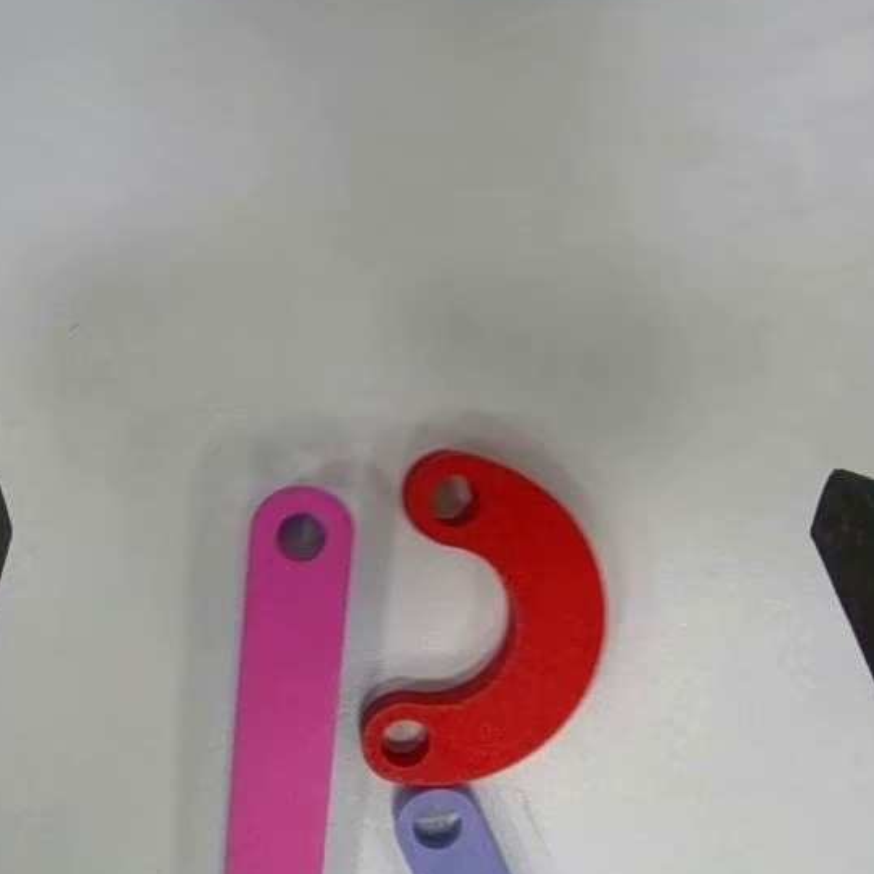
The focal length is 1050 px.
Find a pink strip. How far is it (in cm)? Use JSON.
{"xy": [296, 588], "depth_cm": 20.0}
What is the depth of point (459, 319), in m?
0.202
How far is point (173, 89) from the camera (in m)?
0.193
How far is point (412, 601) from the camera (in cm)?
21.3
